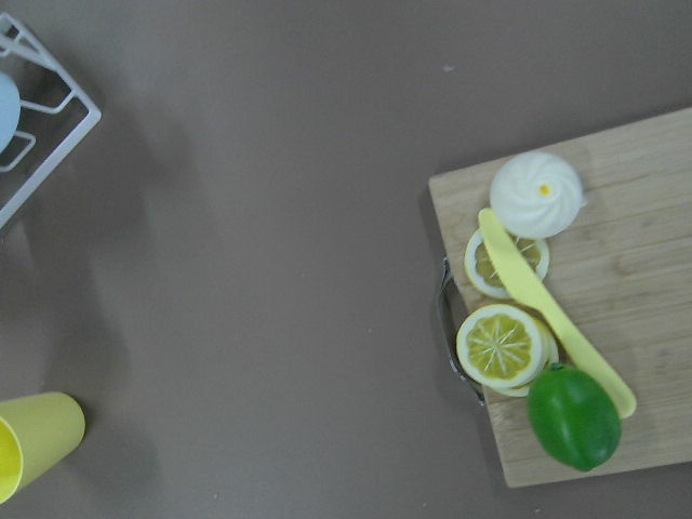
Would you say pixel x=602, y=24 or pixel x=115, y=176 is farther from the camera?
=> Pixel x=115, y=176
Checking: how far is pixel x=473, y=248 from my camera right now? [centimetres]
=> 36.2 centimetres
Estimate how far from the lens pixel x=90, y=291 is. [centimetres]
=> 44.8 centimetres
